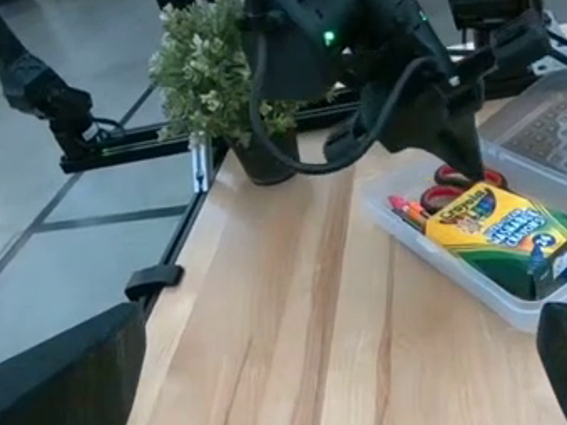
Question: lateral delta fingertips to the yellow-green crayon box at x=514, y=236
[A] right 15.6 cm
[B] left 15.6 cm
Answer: [A] right 15.6 cm

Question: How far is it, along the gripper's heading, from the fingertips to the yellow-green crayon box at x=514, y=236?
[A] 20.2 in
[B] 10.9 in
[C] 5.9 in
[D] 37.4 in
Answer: [B] 10.9 in

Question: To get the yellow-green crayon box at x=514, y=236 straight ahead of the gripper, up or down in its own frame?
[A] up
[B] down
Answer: [B] down

